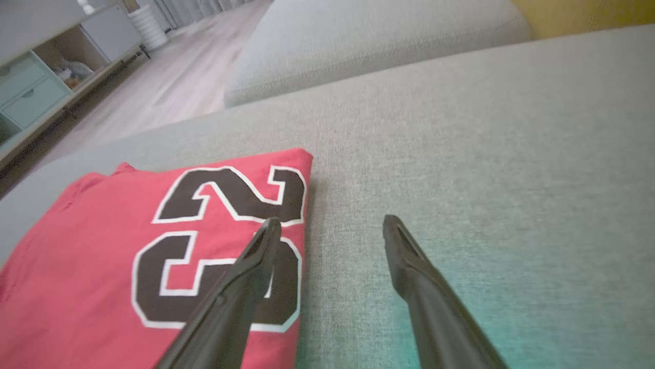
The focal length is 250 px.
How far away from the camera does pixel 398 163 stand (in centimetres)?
16.1

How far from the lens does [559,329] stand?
0.092m

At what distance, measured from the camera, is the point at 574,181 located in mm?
125

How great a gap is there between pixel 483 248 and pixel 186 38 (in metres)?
3.317

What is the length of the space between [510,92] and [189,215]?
9.06 inches

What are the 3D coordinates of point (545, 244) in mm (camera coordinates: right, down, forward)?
(98, 18, 111)

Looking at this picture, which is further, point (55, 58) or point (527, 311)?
point (55, 58)

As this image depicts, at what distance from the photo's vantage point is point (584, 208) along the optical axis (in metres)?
0.116

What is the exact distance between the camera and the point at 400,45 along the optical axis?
0.380 meters

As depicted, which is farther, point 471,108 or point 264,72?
point 264,72

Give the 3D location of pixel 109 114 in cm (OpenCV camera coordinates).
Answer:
(-148.0, -61.4, 166.1)

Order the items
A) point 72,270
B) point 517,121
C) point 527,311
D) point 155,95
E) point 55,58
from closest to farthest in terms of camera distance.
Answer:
point 527,311
point 72,270
point 517,121
point 155,95
point 55,58

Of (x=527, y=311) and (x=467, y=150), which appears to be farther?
(x=467, y=150)

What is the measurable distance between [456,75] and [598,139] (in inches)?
4.78

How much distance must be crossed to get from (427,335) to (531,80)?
0.221m

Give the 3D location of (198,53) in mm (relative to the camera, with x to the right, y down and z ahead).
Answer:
(-1055, -1238, 2019)

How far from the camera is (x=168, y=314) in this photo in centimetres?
10.4

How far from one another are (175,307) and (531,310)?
0.477 ft

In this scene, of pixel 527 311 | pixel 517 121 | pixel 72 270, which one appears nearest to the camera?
pixel 527 311

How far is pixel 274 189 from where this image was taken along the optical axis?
0.135 m

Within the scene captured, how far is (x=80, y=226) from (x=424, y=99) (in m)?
0.254

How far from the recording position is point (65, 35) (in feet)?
5.959

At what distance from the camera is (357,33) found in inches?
16.13
